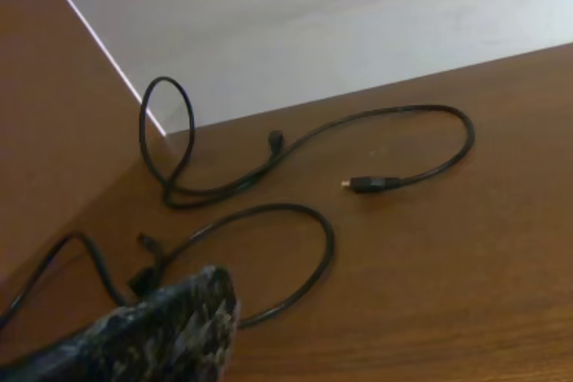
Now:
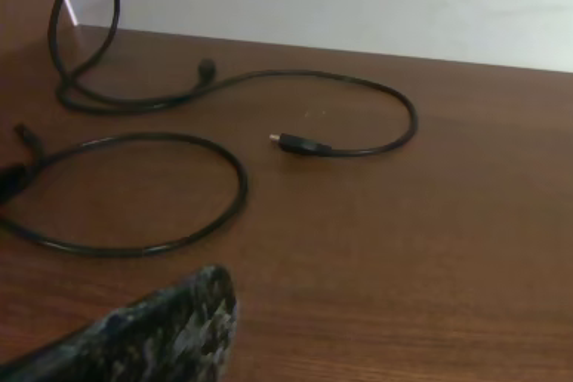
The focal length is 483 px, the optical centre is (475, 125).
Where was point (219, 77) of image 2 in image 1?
[288, 143]
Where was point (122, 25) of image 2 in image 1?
[200, 124]
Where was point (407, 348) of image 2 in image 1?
[514, 350]
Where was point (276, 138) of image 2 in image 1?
[347, 184]
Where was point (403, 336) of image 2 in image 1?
[507, 340]
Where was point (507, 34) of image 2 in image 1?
[537, 17]
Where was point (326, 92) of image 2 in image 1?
[383, 127]
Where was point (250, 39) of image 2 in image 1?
[306, 100]
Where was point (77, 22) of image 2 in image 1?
[165, 133]
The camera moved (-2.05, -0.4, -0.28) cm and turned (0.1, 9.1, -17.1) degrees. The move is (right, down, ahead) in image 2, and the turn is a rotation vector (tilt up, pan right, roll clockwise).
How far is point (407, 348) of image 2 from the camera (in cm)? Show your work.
In image 1: (514, 350)
Lens distortion: small
Without the rotation = (514, 350) rotated by (-0.1, -9.1, 17.1) degrees = (369, 344)
Disparity in x = 369 - 407 = -38 px
Pixels from centre = 369 - 475 = -106 px
Depth = (focal length · move right - pixels from centre · move ahead) / disparity = (483 · (-2.05) - (-106) · (-0.28)) / (-38) = (-990.15 - 29.68) / (-38) = -1019.83 / (-38) = 26.8 cm
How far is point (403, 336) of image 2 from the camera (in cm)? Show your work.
In image 1: (507, 340)
Lens distortion: small
Without the rotation = (507, 340) rotated by (-0.1, -9.1, 17.1) degrees = (365, 332)
Disparity in x = 365 - 403 = -38 px
Pixels from centre = 365 - 475 = -110 px
Depth = (focal length · move right - pixels from centre · move ahead) / disparity = (483 · (-2.05) - (-110) · (-0.28)) / (-38) = (-990.15 - 30.8) / (-38) = -1020.95 / (-38) = 26.9 cm
